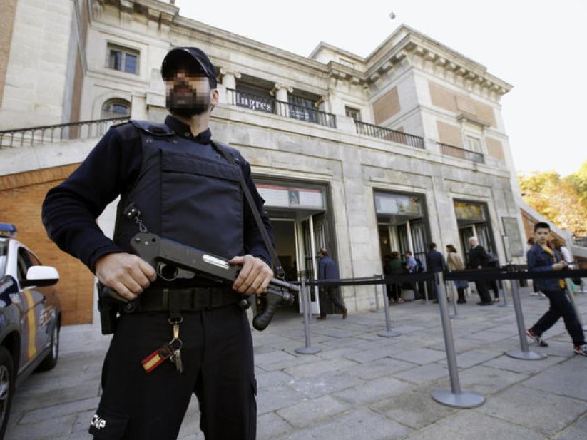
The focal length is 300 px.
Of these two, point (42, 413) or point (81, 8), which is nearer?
point (42, 413)

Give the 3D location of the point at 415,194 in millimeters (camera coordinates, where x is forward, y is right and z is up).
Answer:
(11660, 4816, 1012)

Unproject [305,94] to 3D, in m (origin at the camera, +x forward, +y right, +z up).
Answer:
(17.81, 0.73, 7.52)

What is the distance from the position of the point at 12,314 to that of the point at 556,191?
43240mm

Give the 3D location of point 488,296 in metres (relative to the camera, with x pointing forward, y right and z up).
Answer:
(8.97, 5.94, -2.33)

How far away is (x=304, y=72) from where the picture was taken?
17.6 m

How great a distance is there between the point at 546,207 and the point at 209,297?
41.9 m

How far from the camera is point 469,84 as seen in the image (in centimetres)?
1903

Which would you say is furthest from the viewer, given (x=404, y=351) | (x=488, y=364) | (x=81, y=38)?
(x=81, y=38)

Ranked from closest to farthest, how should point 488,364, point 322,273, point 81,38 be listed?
point 488,364, point 322,273, point 81,38

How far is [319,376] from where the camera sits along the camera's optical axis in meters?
3.58

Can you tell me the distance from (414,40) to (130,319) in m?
19.8

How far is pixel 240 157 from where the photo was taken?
176 centimetres

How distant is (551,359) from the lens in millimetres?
3713

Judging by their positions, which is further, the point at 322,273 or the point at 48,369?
the point at 322,273

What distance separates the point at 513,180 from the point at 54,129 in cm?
2345

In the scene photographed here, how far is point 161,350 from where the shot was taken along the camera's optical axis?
1.06 m

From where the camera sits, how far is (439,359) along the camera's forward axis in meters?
3.94

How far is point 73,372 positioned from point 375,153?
1013 centimetres

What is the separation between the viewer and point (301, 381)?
344cm

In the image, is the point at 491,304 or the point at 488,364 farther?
the point at 491,304

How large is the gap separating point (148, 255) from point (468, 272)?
3.23m

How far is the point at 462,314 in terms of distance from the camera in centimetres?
754
